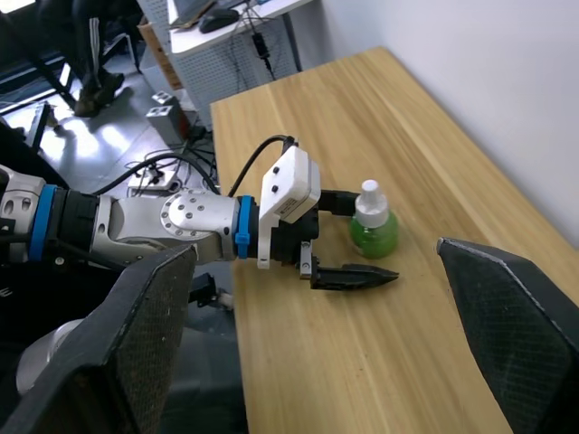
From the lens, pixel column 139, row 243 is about twenty-nine centimetres away.
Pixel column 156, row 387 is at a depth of seven centimetres.
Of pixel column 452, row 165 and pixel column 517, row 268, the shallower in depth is pixel column 517, row 268.
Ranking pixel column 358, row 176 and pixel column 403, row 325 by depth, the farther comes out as pixel column 358, row 176.
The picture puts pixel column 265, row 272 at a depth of thirty-six centimetres.
